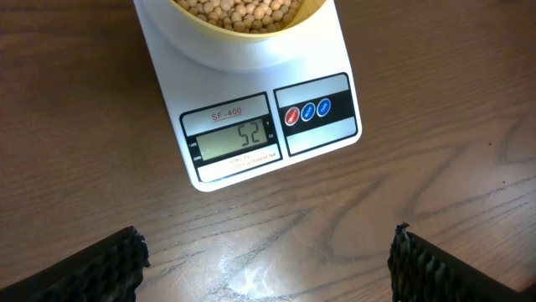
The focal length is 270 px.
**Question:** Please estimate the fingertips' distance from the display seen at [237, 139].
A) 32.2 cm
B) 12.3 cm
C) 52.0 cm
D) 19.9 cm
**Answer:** B) 12.3 cm

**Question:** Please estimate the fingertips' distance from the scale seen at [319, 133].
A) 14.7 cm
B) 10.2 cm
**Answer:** A) 14.7 cm

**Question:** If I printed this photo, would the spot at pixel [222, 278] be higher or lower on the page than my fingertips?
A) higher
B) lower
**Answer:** B) lower

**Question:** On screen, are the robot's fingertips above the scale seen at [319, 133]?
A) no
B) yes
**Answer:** A) no

